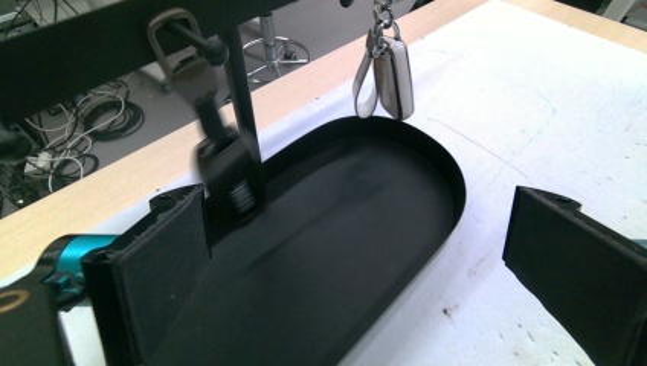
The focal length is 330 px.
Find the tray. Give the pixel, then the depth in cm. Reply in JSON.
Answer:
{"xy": [344, 229], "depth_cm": 28.3}

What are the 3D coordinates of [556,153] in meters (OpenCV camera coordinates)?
(0.240, -0.031, 0.339)

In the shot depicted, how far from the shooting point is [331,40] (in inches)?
61.21

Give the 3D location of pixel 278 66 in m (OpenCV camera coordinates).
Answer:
(-0.184, -0.476, 1.345)

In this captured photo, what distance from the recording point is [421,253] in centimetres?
26.9

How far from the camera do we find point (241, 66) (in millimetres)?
182

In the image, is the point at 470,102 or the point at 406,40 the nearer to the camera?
the point at 470,102

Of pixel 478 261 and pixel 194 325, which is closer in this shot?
pixel 194 325

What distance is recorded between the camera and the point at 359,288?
252 millimetres

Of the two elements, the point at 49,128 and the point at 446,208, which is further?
the point at 49,128

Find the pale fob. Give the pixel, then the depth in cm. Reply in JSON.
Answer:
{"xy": [394, 75], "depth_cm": 23.4}

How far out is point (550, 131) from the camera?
0.357 metres

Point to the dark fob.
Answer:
[229, 173]

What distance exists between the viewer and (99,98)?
4.396 feet

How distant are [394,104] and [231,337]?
20.5 centimetres

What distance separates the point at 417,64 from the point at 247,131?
11.72 inches

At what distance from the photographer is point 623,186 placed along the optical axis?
1.024 feet

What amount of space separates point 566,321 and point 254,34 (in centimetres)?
170.2

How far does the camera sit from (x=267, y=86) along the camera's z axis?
1.430 ft

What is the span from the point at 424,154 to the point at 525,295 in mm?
143
